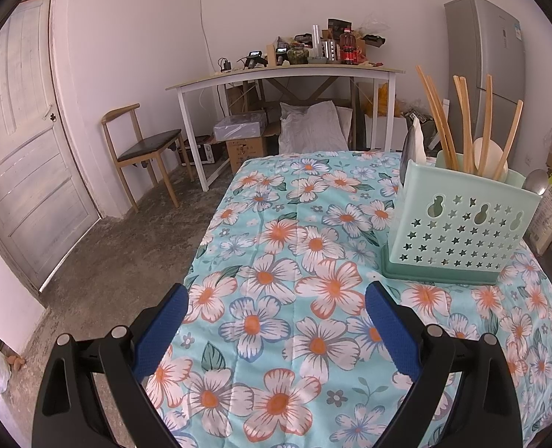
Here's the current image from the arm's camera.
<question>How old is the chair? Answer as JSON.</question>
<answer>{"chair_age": null, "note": "can't tell from the photo"}</answer>
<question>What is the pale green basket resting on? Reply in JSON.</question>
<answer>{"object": "pale green basket", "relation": "on", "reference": "floral tablecloth"}</answer>
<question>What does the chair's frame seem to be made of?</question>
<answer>Brown wood</answer>
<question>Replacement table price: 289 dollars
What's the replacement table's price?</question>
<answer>The replacement table's price is 289 dollars.</answer>
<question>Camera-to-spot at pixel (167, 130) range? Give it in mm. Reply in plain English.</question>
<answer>Measured from the camera, the spot at pixel (167, 130) is 1656 mm away.</answer>
